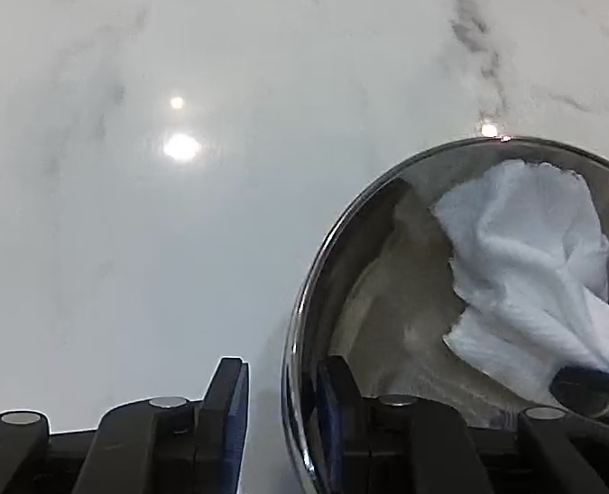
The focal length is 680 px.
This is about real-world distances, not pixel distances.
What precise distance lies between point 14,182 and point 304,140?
105 millimetres

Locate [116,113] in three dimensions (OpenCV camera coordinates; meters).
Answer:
(-0.068, -0.048, 0.235)

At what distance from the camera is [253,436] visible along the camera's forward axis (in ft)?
0.636

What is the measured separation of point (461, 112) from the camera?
263 mm

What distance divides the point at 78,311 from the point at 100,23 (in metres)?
0.122

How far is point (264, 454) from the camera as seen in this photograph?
0.630 ft

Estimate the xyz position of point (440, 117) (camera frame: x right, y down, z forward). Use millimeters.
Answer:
(54, -51, 260)

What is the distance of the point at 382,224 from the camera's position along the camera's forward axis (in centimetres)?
17.8

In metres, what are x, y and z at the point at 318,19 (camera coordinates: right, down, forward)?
(0.006, -0.095, 0.272)

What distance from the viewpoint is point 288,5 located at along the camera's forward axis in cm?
27.2

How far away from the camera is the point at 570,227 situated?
175 mm

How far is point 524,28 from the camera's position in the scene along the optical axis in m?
0.295

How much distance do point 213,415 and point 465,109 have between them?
0.188m

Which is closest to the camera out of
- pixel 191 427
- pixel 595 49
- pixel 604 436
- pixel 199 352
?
pixel 604 436

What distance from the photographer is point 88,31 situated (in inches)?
9.82

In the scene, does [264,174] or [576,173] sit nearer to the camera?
[576,173]

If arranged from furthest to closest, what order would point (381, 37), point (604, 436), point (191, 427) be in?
point (381, 37) → point (191, 427) → point (604, 436)

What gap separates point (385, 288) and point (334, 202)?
5.6 centimetres

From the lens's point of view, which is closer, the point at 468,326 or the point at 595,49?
the point at 468,326

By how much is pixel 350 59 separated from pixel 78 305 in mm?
144

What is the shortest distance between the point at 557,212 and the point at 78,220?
149mm

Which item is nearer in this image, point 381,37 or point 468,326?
point 468,326

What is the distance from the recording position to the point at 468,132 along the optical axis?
259mm
